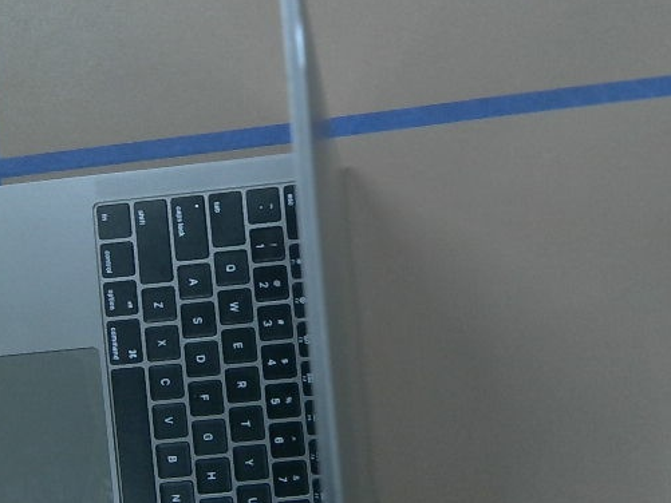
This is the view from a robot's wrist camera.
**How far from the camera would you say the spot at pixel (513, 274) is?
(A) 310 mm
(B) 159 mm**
(A)

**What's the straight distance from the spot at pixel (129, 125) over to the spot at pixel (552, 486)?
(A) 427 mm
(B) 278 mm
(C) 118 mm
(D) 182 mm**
(B)

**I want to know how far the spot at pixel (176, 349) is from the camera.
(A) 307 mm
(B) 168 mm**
(A)

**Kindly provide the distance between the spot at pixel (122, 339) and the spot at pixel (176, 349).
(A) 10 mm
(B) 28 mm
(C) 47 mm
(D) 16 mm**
(B)

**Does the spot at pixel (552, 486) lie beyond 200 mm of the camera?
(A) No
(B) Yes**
(B)

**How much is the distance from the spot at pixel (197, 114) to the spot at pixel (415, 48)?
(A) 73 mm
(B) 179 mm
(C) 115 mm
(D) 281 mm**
(C)

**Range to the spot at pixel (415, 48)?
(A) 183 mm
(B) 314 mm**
(B)

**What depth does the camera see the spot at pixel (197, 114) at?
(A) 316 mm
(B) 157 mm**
(A)

